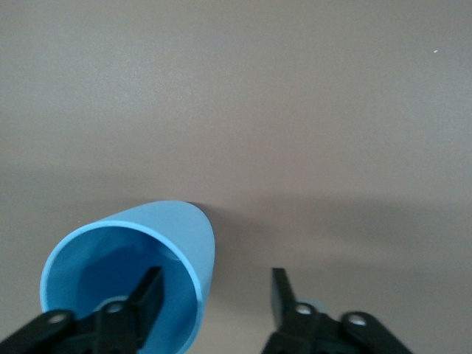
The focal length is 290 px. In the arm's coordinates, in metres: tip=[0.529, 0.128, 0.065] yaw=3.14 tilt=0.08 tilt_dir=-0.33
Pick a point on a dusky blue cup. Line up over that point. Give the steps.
Dusky blue cup: pixel (99, 263)
Where the gripper would land: (219, 282)
Offset right in the picture ≈ -0.074 m
Offset up in the picture ≈ 0.008 m
Picture right, in the arm's axes = (cos(yaw), sin(yaw)) = (cos(3.14), sin(3.14)) = (-1.000, 0.002)
Picture up, in the arm's axes = (-sin(yaw), cos(yaw)) = (-0.002, -1.000)
Move = offset right · picture right + offset up · picture up = -0.074 · (-1.000, 0.002) + 0.008 · (-0.002, -1.000) = (0.074, -0.008) m
Goal = tip + move = (0.529, 0.128) + (0.074, -0.008) = (0.603, 0.120) m
Distance to move = √(0.074² + (-0.008)²) = 0.074 m
Lined up to begin with (within 0.02 m)? 0.074 ≥ 0.02, so no
